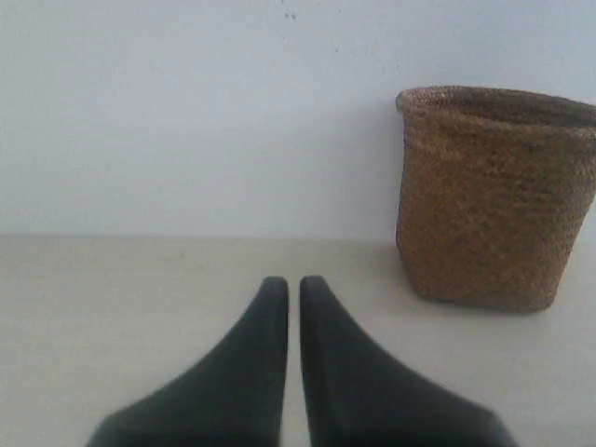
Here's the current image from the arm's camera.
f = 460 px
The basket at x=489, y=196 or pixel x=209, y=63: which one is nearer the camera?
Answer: basket at x=489, y=196
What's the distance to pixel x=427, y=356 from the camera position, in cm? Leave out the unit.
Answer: 47.0
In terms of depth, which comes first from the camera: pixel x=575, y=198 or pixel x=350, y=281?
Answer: pixel x=575, y=198
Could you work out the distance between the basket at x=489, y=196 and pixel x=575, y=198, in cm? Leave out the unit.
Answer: 8.4
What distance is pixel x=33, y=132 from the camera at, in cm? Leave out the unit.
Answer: 64.2
